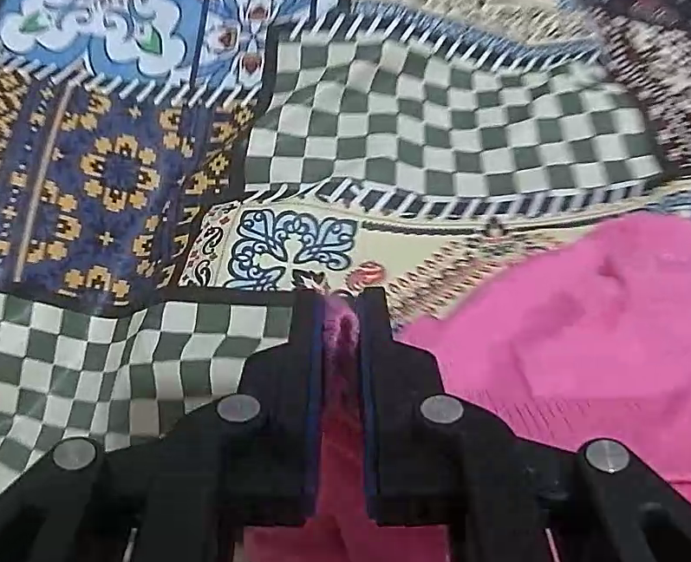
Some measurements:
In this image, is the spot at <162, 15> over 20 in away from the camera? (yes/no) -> No.
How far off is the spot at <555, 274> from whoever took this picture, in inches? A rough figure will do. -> 7 in.
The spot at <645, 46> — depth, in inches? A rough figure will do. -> 12 in.
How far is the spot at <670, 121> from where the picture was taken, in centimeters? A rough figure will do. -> 23 cm.
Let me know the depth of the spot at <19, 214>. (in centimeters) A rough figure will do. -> 22 cm.
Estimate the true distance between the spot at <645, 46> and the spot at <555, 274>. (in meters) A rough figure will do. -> 0.25 m.
